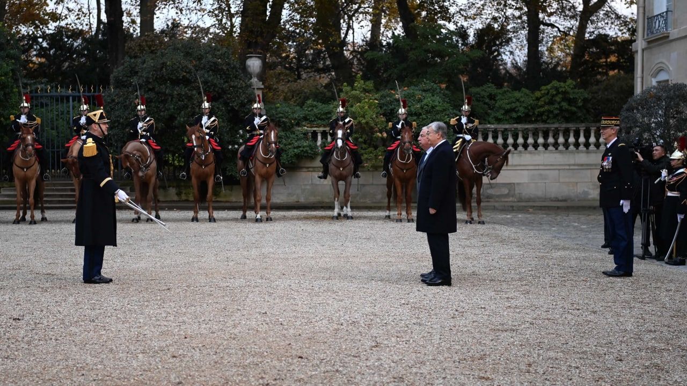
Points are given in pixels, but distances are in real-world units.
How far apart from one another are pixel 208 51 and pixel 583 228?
1222 cm

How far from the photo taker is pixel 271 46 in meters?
29.7

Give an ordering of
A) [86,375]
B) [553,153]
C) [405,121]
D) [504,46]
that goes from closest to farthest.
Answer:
[86,375], [405,121], [553,153], [504,46]

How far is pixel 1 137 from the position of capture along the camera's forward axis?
945 inches

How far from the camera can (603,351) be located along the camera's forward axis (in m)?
6.42

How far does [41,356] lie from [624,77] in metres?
23.0

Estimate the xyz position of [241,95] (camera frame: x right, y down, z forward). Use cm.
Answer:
(-290, -277, 2398)

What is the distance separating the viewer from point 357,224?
17.7m

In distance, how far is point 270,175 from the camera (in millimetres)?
18641

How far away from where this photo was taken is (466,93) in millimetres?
26406

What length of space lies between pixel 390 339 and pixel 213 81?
58.7ft

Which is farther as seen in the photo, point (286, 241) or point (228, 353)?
point (286, 241)

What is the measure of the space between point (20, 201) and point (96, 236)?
9981 mm

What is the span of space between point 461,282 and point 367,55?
18673 mm

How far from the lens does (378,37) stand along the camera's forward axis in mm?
33062

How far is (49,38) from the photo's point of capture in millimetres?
33188

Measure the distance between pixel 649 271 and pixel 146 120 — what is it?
11.8 metres

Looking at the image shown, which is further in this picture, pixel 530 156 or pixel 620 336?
pixel 530 156

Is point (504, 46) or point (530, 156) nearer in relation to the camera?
point (530, 156)

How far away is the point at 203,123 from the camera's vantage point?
61.8ft

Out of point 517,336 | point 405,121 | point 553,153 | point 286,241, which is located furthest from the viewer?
point 553,153

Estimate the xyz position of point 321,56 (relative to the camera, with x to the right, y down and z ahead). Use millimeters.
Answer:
(-833, -5247, 32469)

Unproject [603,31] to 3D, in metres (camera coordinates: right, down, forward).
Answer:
(9.15, -5.66, 29.80)
